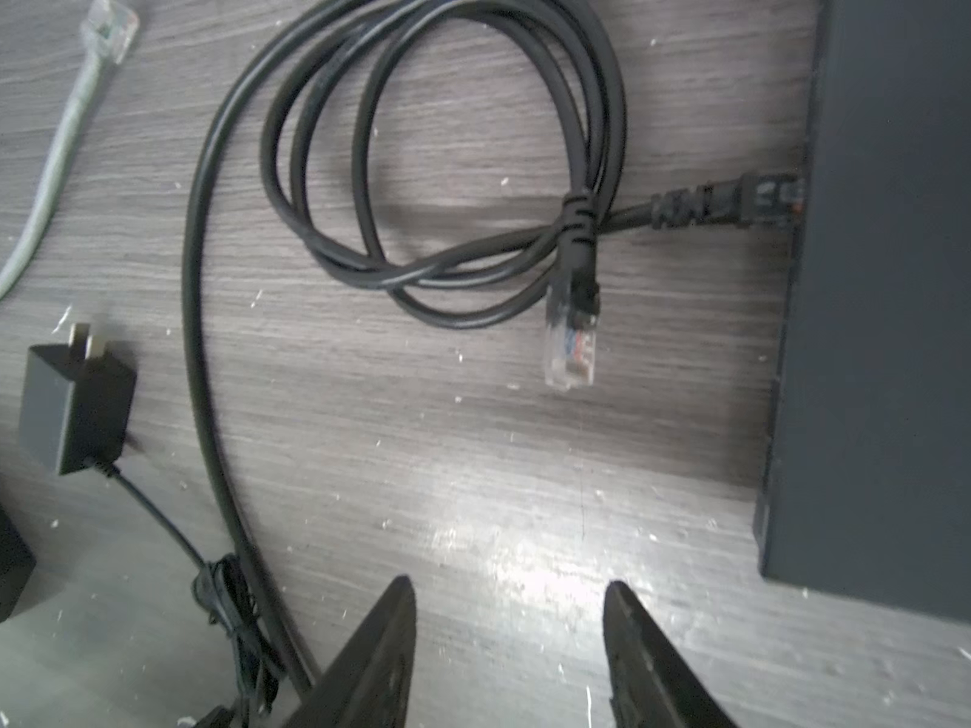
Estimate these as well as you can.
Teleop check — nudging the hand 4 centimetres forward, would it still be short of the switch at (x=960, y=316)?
No.
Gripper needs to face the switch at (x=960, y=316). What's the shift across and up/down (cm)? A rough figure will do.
Right 9 centimetres; up 6 centimetres.
